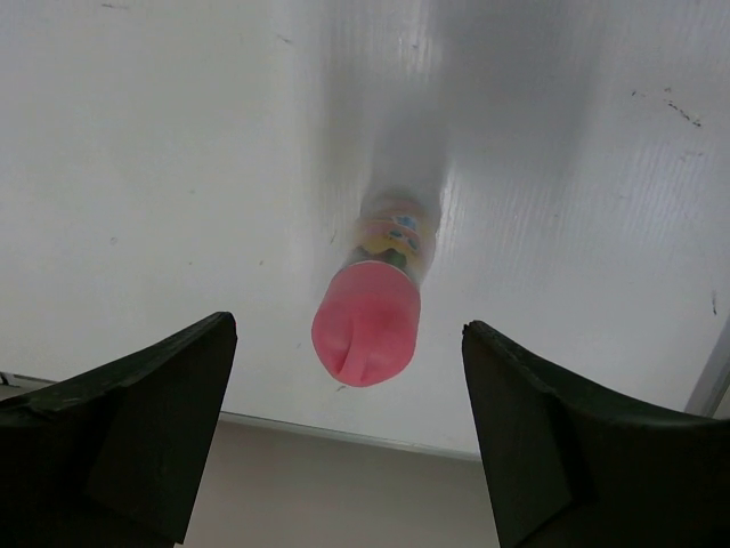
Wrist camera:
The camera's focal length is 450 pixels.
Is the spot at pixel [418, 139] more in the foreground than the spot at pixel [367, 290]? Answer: No
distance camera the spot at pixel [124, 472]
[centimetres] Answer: 8.4
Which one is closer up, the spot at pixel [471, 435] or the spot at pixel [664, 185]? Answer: spot at pixel [664, 185]
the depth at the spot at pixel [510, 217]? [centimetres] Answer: 26.4
